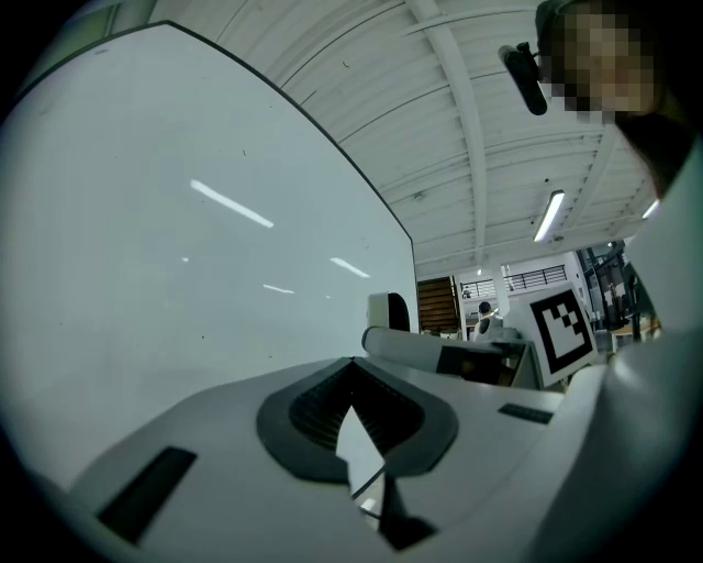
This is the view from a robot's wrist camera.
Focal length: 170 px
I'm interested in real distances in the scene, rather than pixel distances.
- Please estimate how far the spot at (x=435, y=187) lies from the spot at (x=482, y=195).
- about 687 millimetres
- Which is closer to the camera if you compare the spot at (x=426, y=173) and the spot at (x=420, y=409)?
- the spot at (x=420, y=409)
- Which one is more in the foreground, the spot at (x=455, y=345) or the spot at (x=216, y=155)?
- the spot at (x=455, y=345)
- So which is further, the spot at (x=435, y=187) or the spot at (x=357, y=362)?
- the spot at (x=435, y=187)
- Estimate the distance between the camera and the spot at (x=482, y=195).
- about 1743 millimetres
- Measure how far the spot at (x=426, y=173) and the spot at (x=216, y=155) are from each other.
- about 2206 millimetres
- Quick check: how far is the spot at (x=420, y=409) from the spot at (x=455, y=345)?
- about 70 millimetres
